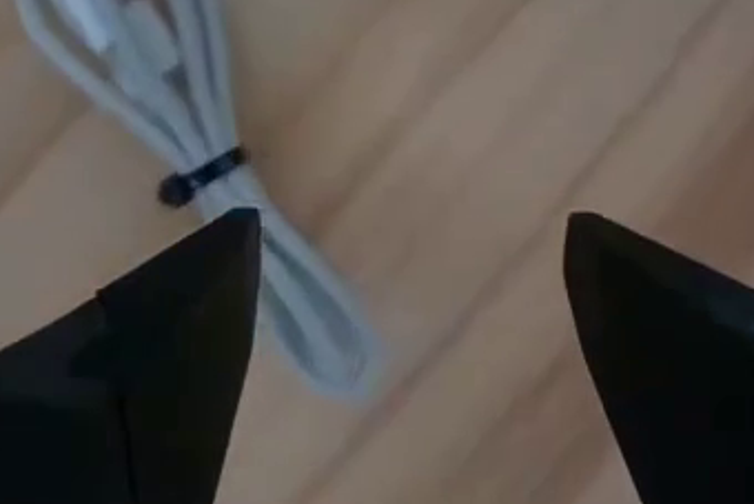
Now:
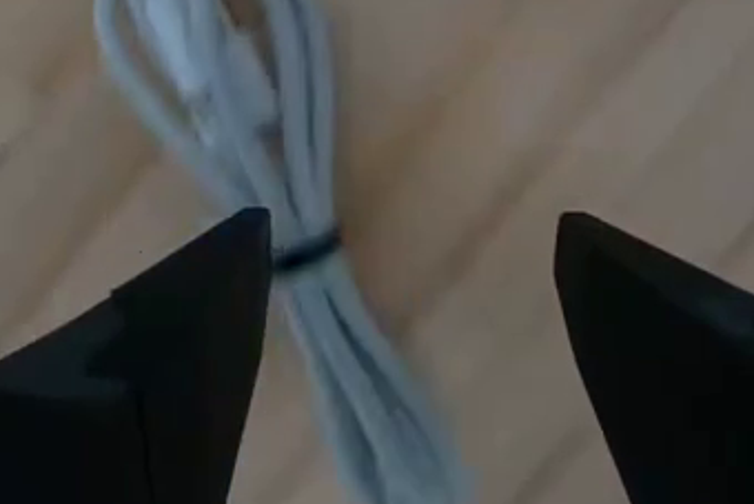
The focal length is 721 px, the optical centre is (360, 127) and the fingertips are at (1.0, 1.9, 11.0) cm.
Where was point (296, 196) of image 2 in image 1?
[201, 124]
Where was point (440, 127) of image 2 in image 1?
[323, 95]
